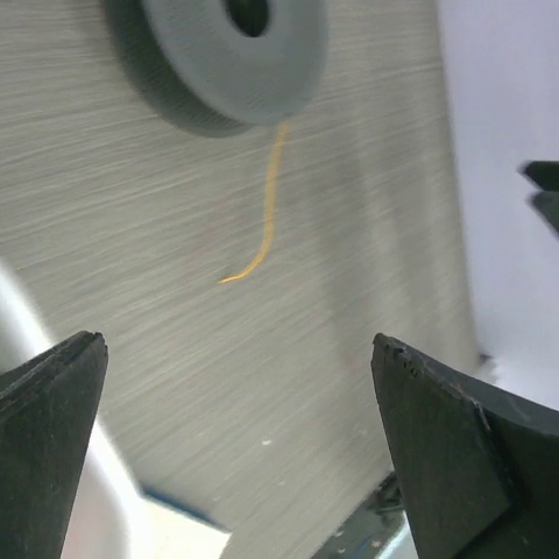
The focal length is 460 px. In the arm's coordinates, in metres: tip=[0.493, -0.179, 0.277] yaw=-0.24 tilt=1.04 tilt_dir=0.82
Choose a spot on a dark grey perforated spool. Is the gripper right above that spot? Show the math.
Dark grey perforated spool: at (225, 66)
Spot straight below the gripper: (26, 299)
Error right in the picture ≈ 0.132 m
Error up in the picture ≈ 0.186 m
Picture right, in the arm's axes = (cos(yaw), sin(yaw)) = (cos(-0.24), sin(-0.24)) = (0.971, -0.238)
Picture up, in the arm's axes = (-sin(yaw), cos(yaw)) = (0.238, 0.971)
Move = error right · picture right + error up · picture up = 0.132 · (0.971, -0.238) + 0.186 · (0.238, 0.971) = (0.172, 0.149) m
Target = tip + move = (0.493, -0.179) + (0.172, 0.149) = (0.665, -0.030) m
Length of the move = √(0.172² + 0.149²) = 0.228 m
Lined up (within 0.02 m)? 0.228 ≥ 0.02, so no
